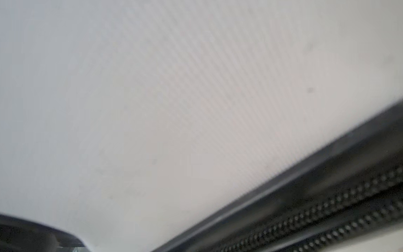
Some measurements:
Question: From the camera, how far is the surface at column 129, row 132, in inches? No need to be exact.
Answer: approx. 2 inches

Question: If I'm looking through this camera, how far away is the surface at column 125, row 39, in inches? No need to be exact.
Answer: approx. 2 inches

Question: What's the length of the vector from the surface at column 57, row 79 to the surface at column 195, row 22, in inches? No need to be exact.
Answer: approx. 1 inch

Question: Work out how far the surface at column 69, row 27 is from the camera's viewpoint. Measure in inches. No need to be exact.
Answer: approx. 2 inches

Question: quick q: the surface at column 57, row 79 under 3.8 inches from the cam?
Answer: yes

